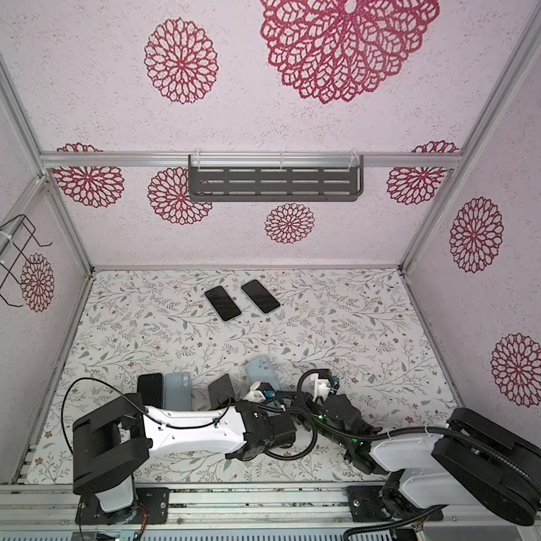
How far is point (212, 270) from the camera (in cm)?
123.4
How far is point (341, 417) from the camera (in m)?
0.66
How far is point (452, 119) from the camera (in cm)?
88.0
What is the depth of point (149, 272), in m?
1.23
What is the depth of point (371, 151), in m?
0.95
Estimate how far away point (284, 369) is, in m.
0.98
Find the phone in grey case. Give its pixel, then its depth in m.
(226, 307), 1.119 m
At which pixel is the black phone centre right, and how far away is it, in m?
(261, 297), 1.145 m
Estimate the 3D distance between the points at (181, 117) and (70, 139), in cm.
31.2
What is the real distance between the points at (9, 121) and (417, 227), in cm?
124.7
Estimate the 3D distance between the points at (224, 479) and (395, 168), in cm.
97.5
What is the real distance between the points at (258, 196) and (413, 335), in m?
0.65
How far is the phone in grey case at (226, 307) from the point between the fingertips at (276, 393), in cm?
36.3
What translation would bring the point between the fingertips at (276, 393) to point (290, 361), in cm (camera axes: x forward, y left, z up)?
13.7, -5.8, 5.8
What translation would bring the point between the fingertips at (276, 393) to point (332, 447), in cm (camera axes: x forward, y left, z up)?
-1.3, -13.8, -13.3
